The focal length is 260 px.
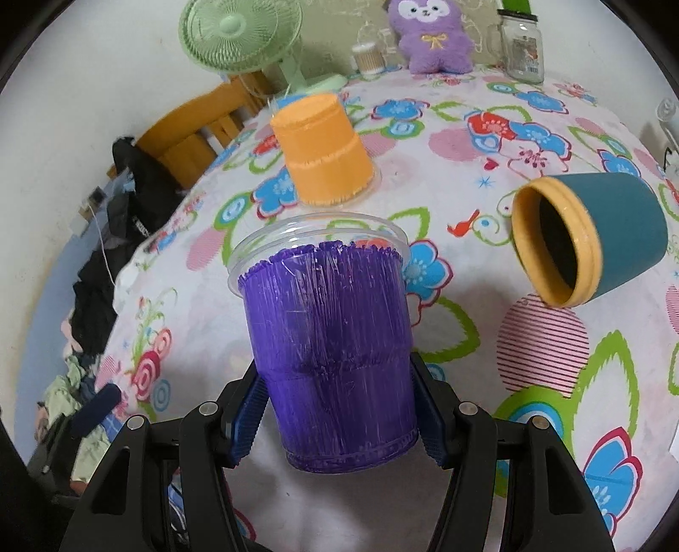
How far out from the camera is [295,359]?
0.243ft

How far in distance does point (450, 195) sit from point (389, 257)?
0.386ft

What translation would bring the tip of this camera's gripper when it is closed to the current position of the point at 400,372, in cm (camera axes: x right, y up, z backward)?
(1.9, 1.0, 5.0)

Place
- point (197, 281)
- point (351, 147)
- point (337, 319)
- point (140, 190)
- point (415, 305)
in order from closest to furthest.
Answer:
point (337, 319) → point (415, 305) → point (351, 147) → point (197, 281) → point (140, 190)

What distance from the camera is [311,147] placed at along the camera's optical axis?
6.12 inches

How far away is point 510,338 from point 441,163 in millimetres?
153

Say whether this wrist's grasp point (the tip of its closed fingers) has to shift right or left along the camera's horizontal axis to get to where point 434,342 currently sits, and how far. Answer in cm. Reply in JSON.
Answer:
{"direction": "right", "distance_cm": 4.8}

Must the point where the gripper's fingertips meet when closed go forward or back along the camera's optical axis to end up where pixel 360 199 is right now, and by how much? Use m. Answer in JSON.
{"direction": "forward", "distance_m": 0.065}

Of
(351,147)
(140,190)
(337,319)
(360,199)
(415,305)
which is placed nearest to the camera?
(337,319)

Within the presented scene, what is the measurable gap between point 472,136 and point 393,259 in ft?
0.678

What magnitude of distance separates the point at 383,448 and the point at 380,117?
32.5 cm

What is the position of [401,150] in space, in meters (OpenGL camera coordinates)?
(0.059, 0.129, -0.213)

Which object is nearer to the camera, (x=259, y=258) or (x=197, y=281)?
(x=259, y=258)

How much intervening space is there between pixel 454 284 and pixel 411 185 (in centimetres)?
9.4

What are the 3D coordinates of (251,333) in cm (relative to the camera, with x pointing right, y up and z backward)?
(-3.0, -1.5, -8.7)

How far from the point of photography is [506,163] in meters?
0.165

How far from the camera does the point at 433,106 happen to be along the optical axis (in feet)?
0.808

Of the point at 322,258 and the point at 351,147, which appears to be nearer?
the point at 322,258

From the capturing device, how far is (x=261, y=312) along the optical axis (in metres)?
0.081

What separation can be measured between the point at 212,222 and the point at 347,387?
0.262m

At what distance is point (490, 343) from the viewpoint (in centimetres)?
11.2

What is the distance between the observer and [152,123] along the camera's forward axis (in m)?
0.590

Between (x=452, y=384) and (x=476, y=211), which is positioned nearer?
(x=452, y=384)

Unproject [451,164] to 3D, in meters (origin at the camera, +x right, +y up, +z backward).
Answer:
(0.094, 0.103, -0.183)

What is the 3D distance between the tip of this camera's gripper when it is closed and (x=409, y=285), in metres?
0.058

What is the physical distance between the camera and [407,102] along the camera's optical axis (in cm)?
27.1

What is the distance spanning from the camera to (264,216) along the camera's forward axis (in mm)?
229
